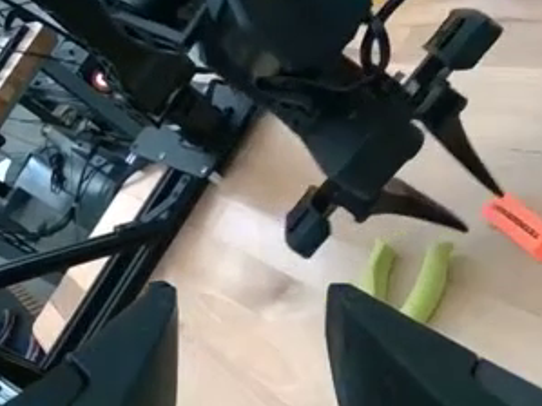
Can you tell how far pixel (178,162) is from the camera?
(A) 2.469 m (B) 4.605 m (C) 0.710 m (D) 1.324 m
(C) 0.710 m
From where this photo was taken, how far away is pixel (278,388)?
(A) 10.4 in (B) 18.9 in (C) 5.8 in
(B) 18.9 in
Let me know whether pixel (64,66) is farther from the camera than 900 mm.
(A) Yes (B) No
(A) Yes
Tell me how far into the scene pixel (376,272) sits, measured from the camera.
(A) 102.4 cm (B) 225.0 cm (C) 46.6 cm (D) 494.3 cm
(C) 46.6 cm
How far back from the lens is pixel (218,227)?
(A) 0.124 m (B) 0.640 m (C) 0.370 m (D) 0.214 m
(B) 0.640 m
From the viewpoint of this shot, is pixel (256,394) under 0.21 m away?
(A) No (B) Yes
(A) No
